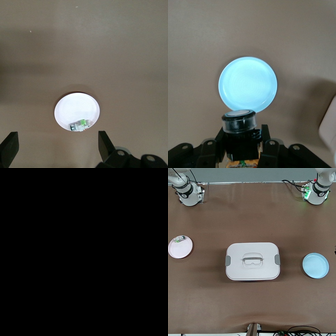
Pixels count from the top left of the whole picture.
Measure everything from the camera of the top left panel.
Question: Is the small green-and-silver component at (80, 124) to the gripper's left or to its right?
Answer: right

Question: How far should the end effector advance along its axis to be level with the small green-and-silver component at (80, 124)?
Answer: 38.1 centimeters

